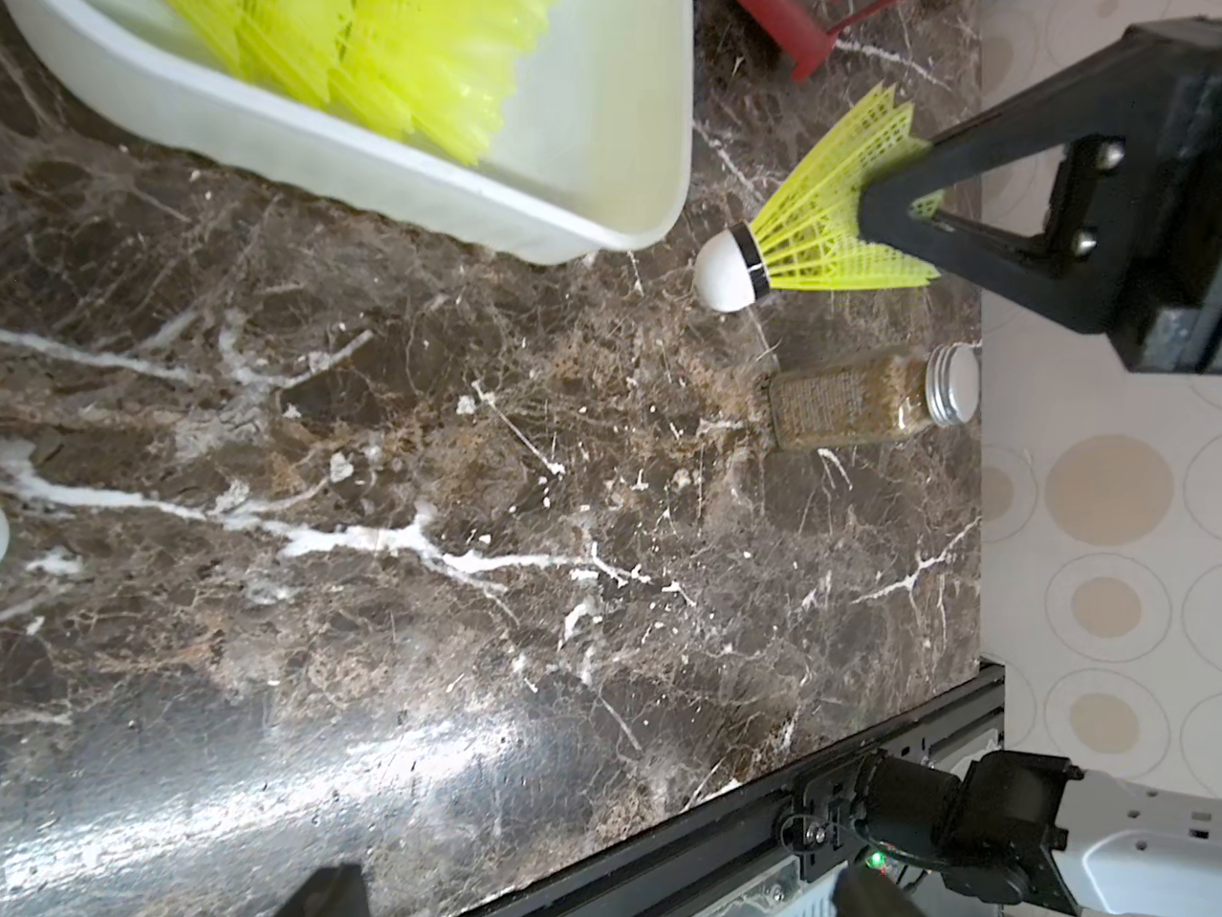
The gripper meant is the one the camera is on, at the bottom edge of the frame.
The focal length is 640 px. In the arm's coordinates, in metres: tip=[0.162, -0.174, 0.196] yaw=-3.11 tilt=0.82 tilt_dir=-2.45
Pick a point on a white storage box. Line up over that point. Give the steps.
White storage box: pixel (577, 184)
Spot straight below the gripper: (269, 674)
Gap right in the image ≈ 0.144 m
Gap up in the image ≈ 0.216 m
Image right, in the arm's axes = (cos(yaw), sin(yaw)) = (cos(-3.11), sin(-3.11)) = (-1.000, -0.032)
Image up, in the arm's axes = (-sin(yaw), cos(yaw)) = (0.032, -1.000)
Move = gap right * image right + gap up * image up = 0.144 * (-1.000, -0.032) + 0.216 * (0.032, -1.000) = (-0.137, -0.221) m
Target = tip + move = (0.162, -0.174) + (-0.137, -0.221) = (0.025, -0.395) m
Distance to move = sqrt((-0.137)^2 + (-0.221)^2) = 0.260 m
Lined up before moving (within 0.02 m)? 0.260 >= 0.02, so no
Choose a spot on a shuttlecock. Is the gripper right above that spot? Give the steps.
Shuttlecock: pixel (799, 248)
Spot straight below the gripper: (269, 674)
Gap right in the image ≈ 0.137 m
Gap up in the image ≈ 0.142 m
Image right, in the arm's axes = (cos(yaw), sin(yaw)) = (cos(-3.11), sin(-3.11)) = (-1.000, -0.032)
Image up, in the arm's axes = (-sin(yaw), cos(yaw)) = (0.032, -1.000)
Move = gap right * image right + gap up * image up = 0.137 * (-1.000, -0.032) + 0.142 * (0.032, -1.000) = (-0.132, -0.146) m
Target = tip + move = (0.162, -0.174) + (-0.132, -0.146) = (0.030, -0.320) m
Distance to move = sqrt((-0.132)^2 + (-0.146)^2) = 0.197 m
Lined up (within 0.02 m)? 0.197 >= 0.02, so no
